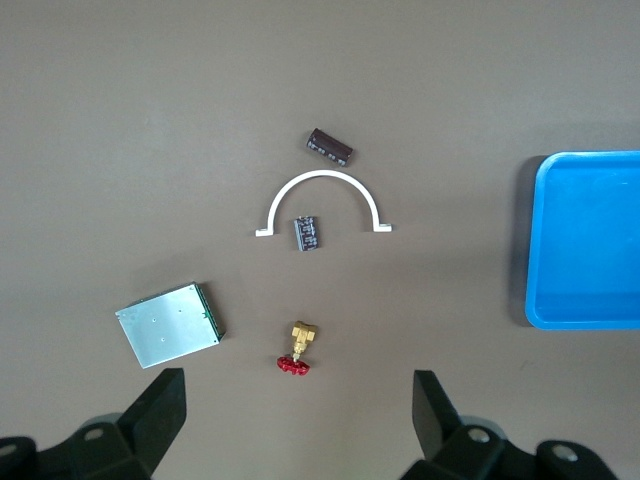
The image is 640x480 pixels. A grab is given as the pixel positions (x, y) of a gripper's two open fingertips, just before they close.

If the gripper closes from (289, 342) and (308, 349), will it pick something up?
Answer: Yes

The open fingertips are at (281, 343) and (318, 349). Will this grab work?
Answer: Yes

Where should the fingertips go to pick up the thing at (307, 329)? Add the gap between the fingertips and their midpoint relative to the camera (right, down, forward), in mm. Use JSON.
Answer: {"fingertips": [[287, 342], [311, 348]], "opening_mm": 39, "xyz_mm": [-37, 160, 613]}

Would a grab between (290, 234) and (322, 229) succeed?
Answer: Yes

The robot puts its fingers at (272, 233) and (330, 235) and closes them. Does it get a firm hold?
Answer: No

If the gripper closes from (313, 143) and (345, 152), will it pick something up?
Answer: No

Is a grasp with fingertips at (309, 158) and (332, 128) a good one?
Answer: Yes

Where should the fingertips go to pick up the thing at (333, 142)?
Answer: [[321, 162], [337, 132]]

